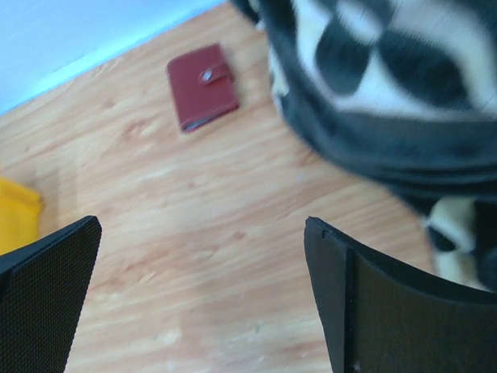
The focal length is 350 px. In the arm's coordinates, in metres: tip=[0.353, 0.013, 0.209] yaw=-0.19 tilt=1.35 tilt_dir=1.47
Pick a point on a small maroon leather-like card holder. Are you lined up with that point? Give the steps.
Small maroon leather-like card holder: pixel (200, 76)
Going straight down, the gripper lands at: (288, 294)
Offset right in the picture ≈ -0.080 m
Offset up in the picture ≈ 0.255 m
Picture right, in the arm's axes = (cos(yaw), sin(yaw)) = (cos(-0.19), sin(-0.19)) = (0.982, -0.189)
Picture up, in the arm's axes = (-sin(yaw), cos(yaw)) = (0.189, 0.982)
Move = offset right × picture right + offset up × picture up = -0.080 × (0.982, -0.189) + 0.255 × (0.189, 0.982) = (-0.030, 0.266) m
Target = tip + move = (0.353, 0.013) + (-0.030, 0.266) = (0.323, 0.279) m
Distance to move = √((-0.030)² + 0.266²) = 0.268 m
Lined up (within 0.02 m)? 0.268 ≥ 0.02, so no
